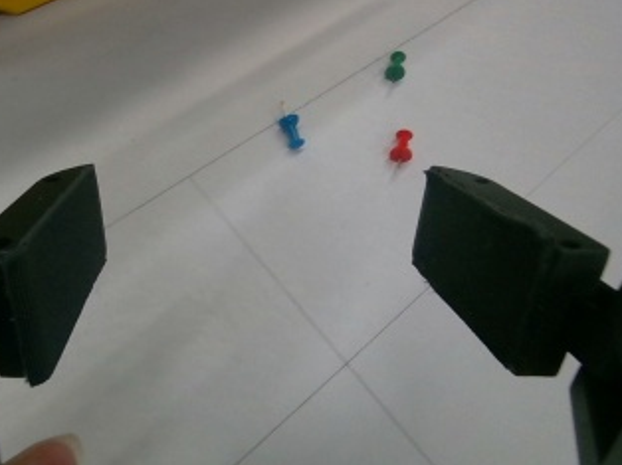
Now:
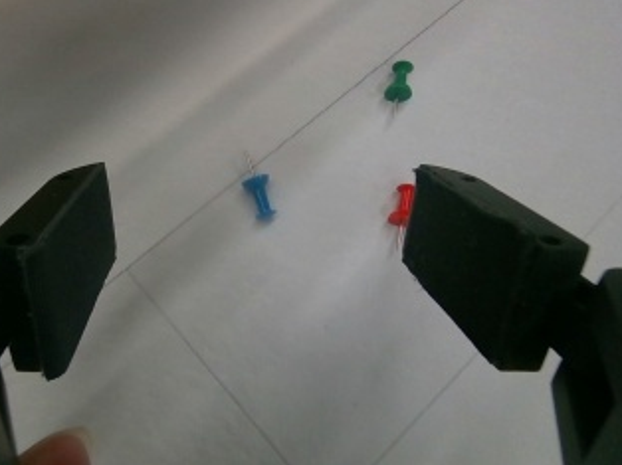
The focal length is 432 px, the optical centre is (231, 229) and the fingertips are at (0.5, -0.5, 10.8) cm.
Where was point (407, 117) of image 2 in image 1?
[403, 91]
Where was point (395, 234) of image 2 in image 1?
[395, 167]
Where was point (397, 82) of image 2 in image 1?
[393, 66]
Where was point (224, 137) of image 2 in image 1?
[265, 94]
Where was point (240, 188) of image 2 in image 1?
[277, 128]
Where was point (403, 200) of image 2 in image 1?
[401, 143]
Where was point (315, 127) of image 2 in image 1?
[333, 94]
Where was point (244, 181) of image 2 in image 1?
[280, 120]
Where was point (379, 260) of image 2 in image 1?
[383, 183]
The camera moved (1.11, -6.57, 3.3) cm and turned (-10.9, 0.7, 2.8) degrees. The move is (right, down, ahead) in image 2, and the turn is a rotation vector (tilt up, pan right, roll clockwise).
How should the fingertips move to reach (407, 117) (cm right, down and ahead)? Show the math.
Same point in image 1: (403, 91)
Lens distortion: small
Corrected for the turn = (403, 91) rotated by (10.9, -0.7, -2.8) degrees = (402, -15)
Shift in y = -15 - 117 = -132 px
Pixels from centre = -15 - 229 = -244 px
Depth = (focal length * move down - pixels from centre * move ahead) / shift = (432 * (-6.57) - (-244) * 3.3) / (-132) = (-2838.24 - (-805.2)) / (-132) = -2033.04 / (-132) = 15.4 cm
Right of the camera = (x - centre x) * depth / focal length = (407 - 231) * 15.4 / 432 = 6.3 cm
Down from the camera = (y - centre y) * depth / focal length = (117 - 229) * 15.4 / 432 = -4.0 cm
From the fingertips = (right, down, depth) - fingertips = (6.3, -4.0, 15.4) - (0.5, -0.5, 10.8) = (5.8, -3.5, 4.6) cm
Between the fingers? no
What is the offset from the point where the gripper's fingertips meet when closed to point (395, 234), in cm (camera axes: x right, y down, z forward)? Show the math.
Same point in image 1: (395, 167)
Lens distortion: small
Corrected for the turn = (395, 167) rotated by (10.9, -0.7, -2.8) degrees = (391, 72)
Shift in y = 72 - 234 = -162 px
Pixels from centre = 72 - 229 = -157 px
Depth = (focal length * move down - pixels from centre * move ahead) / shift = (432 * (-6.57) - (-157) * 3.3) / (-162) = (-2838.24 - (-518.1)) / (-162) = -2320.14 / (-162) = 14.3 cm
Right of the camera = (x - centre x) * depth / focal length = (395 - 231) * 14.3 / 432 = 5.4 cm
Down from the camera = (y - centre y) * depth / focal length = (234 - 229) * 14.3 / 432 = 0.2 cm
From the fingertips = (right, down, depth) - fingertips = (5.4, 0.2, 14.3) - (0.5, -0.5, 10.8) = (4.9, 0.7, 3.5) cm
Between the fingers? no
